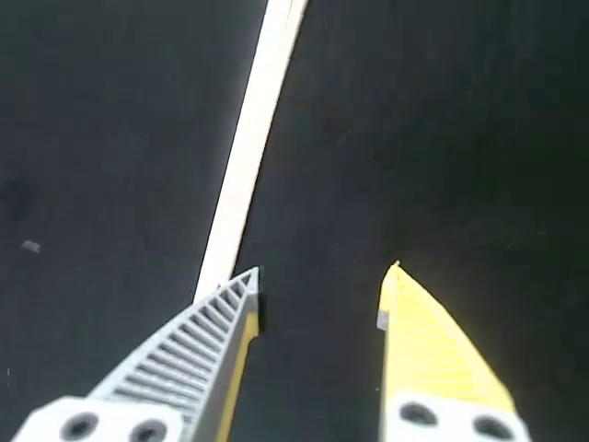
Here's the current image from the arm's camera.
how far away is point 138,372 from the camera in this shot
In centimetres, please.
~8.7 centimetres
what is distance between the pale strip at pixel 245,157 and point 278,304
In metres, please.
~0.079 metres
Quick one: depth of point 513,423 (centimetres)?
~7.2 centimetres
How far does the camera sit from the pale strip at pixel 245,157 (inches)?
~8.4 inches
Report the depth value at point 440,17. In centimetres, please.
~19.0 centimetres
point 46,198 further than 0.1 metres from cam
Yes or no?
yes
